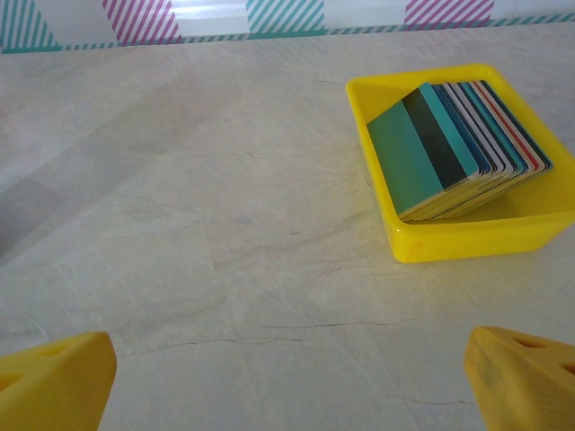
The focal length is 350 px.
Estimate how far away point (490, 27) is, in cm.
35.8
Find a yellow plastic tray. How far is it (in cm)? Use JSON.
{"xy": [524, 219], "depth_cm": 16.1}
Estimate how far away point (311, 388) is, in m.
0.154
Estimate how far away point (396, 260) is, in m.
0.191
